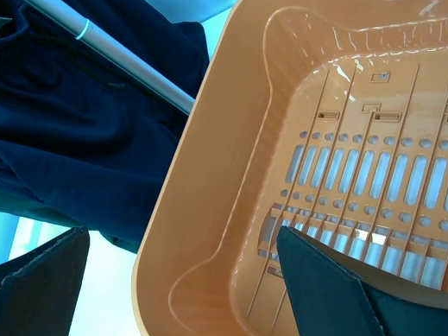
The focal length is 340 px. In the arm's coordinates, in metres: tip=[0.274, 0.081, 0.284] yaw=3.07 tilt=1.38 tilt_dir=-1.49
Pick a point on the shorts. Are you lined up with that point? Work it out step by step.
Shorts: pixel (36, 108)
Spot straight below the gripper: (349, 300)
Error right in the image: about -0.210 m
Error up in the image: about 0.189 m
Image right, in the arm's axes = (cos(yaw), sin(yaw)) = (cos(3.07), sin(3.07)) = (-0.997, 0.072)
Image up, in the arm's axes = (-sin(yaw), cos(yaw)) = (-0.072, -0.997)
Move = error right * image right + error up * image up = -0.210 * (-0.997, 0.072) + 0.189 * (-0.072, -0.997) = (0.196, -0.204) m
Goal = tip + move = (0.274, 0.081) + (0.196, -0.204) = (0.470, -0.123) m
Distance to move = sqrt(0.196^2 + (-0.204)^2) = 0.283 m
Lined up (within 0.02 m)? 0.283 >= 0.02, so no
